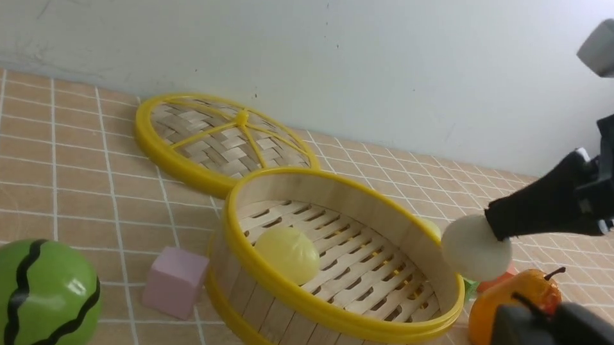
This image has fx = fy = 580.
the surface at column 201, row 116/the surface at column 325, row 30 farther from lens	the surface at column 325, row 30
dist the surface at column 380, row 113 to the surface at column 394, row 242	0.354 meters
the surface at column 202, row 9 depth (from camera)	0.724 meters
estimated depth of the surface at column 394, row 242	0.590 meters
